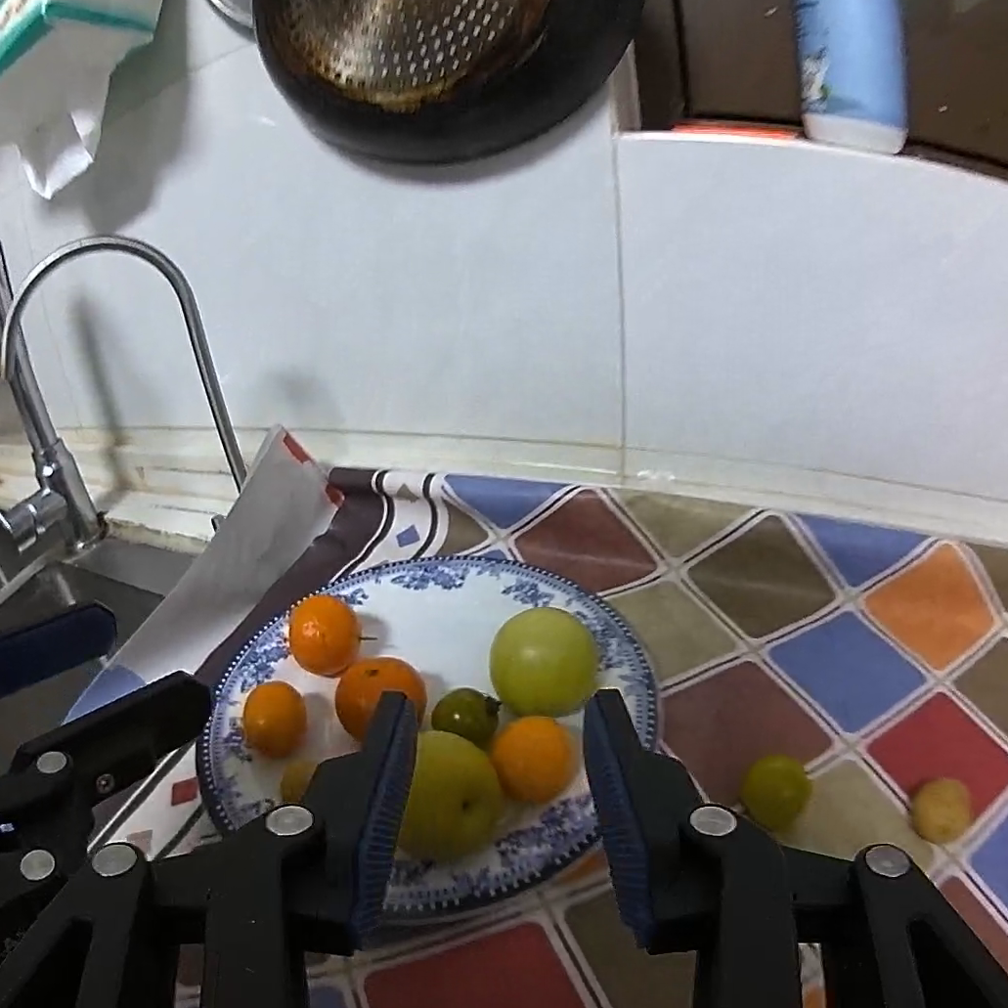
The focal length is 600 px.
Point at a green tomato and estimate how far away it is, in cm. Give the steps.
Position in the image: (542, 650)
Opposite edges: (490, 658), (597, 665)
Size in pixels = sqrt((597 - 490)**2 + (665 - 658)**2) = 107 px
Real size ~ 4.7 cm
Distance from the camera = focal length * real size / size in pixels = 600 * 4.7 / 107 = 26.4 cm
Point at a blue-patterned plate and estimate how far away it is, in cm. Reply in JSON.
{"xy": [433, 615], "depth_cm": 32.8}
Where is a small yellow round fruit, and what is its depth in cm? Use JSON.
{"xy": [939, 810], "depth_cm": 17.4}
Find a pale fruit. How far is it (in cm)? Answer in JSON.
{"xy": [455, 792], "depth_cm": 19.5}
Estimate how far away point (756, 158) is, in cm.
23.2
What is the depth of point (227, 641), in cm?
33.0
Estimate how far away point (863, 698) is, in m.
0.250
